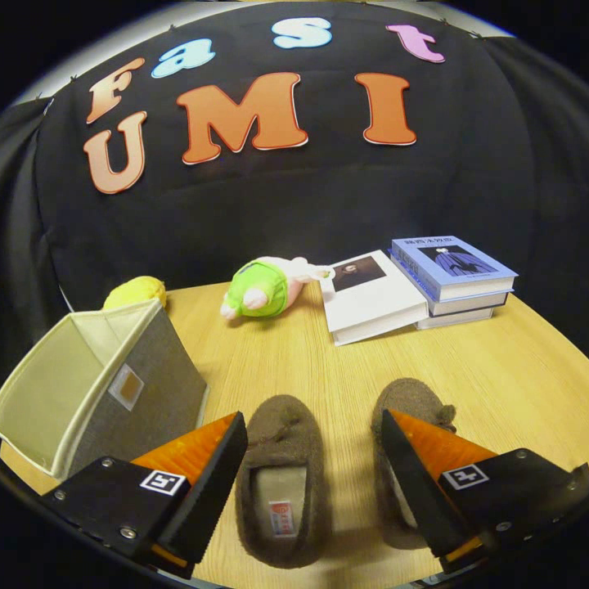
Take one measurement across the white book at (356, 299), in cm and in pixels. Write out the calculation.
Actual span: about 16.1 cm
Opposite edges: (324, 310), (410, 281)
Apparent span = sqrt((410 - 324)^2 + (310 - 281)^2) = 91 px
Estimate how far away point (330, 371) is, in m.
0.367
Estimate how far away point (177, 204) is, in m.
0.661
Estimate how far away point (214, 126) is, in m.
0.542
